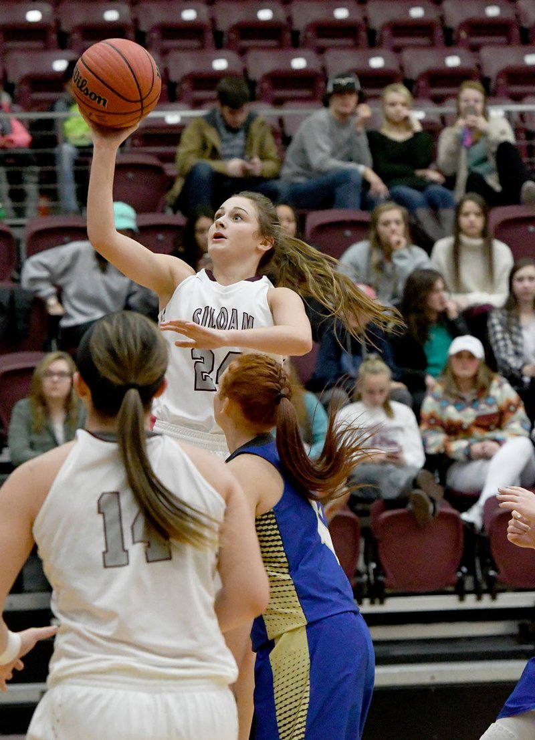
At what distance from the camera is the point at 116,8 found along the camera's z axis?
1984cm

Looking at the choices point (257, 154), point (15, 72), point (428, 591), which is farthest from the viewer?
point (15, 72)

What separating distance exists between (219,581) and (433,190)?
10.6 metres

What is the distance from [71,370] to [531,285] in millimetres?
3251

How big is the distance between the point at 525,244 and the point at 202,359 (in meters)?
8.68

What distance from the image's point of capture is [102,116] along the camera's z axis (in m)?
6.51

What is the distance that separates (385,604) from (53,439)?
201 centimetres

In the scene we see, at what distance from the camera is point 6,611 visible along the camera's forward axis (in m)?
11.1

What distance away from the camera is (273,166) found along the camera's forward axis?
1524 cm

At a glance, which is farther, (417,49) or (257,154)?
(417,49)

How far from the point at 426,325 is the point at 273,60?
7.03 m

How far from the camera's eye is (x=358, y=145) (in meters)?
15.6

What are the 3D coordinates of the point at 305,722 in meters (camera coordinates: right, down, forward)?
(0.10, 0.96, 5.88)

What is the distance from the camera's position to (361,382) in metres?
12.2

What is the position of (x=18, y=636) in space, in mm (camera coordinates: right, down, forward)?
(-540, 577, 4664)

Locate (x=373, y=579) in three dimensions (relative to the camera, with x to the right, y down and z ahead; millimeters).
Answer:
(575, 1136, 11675)

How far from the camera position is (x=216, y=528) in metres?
4.34

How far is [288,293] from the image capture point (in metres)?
7.06

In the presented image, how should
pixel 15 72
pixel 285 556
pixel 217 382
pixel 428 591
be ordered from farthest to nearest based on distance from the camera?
pixel 15 72 → pixel 428 591 → pixel 217 382 → pixel 285 556

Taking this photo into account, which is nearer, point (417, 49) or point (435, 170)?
point (435, 170)

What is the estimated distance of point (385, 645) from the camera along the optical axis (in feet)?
38.2

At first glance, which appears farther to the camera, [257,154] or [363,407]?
[257,154]

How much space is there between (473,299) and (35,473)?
33.5 feet
